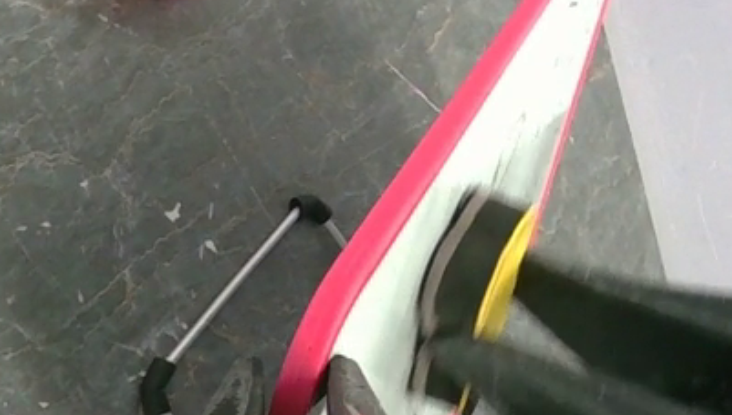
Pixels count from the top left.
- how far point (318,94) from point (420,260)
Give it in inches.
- About 11.3 inches.
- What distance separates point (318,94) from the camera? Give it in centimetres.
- About 45.9 centimetres.
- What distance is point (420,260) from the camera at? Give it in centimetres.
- About 18.4 centimetres.
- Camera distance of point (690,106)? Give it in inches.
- About 32.7 inches.
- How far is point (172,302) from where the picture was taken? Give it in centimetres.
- About 34.8 centimetres.
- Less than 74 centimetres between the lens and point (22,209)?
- Yes.
